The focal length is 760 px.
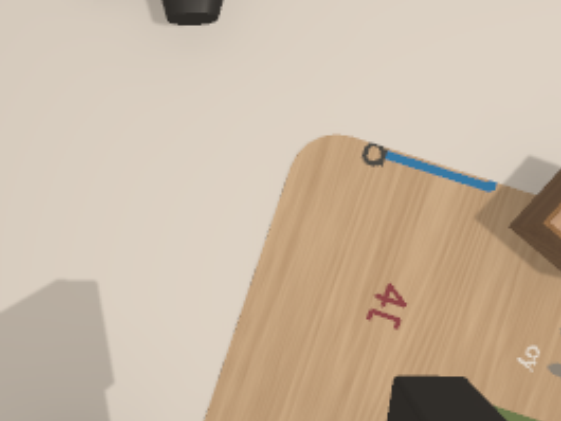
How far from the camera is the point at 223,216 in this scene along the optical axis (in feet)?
0.642

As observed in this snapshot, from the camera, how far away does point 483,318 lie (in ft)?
0.662

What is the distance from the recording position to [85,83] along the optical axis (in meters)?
0.194

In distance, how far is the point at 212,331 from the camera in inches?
7.61
